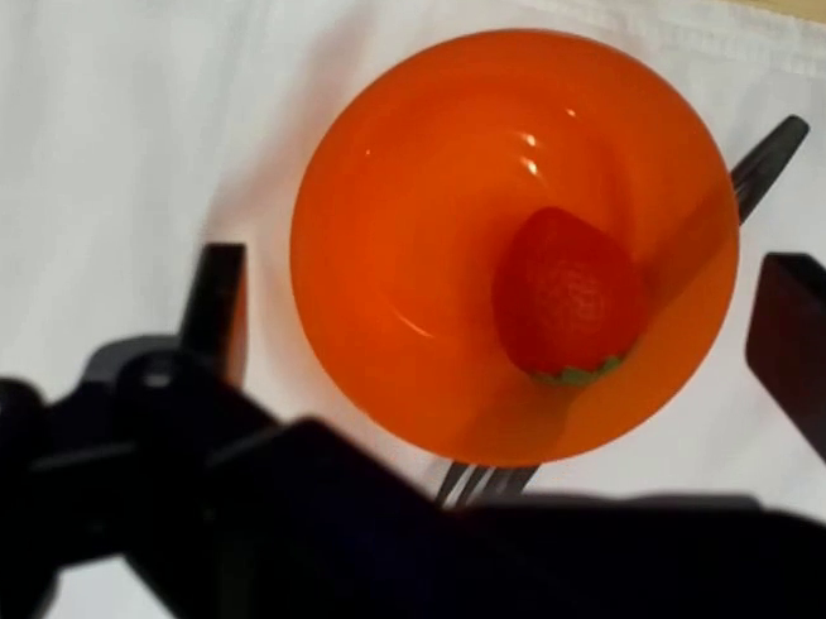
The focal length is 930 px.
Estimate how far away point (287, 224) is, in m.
0.290
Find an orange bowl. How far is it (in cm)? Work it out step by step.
Pixel: (399, 198)
Endpoints: (370, 419), (657, 74)
Span in pixels = √((657 − 370)² + (419 − 74)²) = 449 px
Actual span ≈ 12.3 cm
Depth = focal length × actual span / span in pixels = 930 × 12.3 / 449 = 25.5 cm
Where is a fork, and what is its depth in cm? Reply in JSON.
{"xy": [776, 159], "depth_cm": 28.8}
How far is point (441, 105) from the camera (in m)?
0.268
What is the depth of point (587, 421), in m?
0.256
